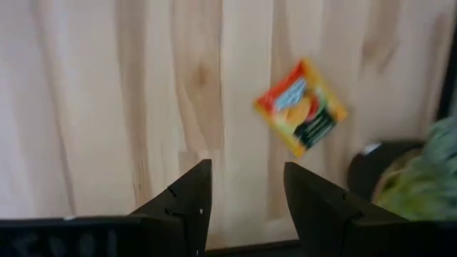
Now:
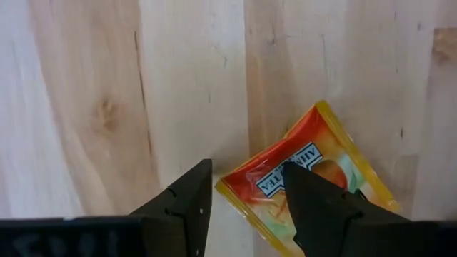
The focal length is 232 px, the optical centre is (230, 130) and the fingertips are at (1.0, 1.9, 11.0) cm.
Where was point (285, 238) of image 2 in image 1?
[288, 134]
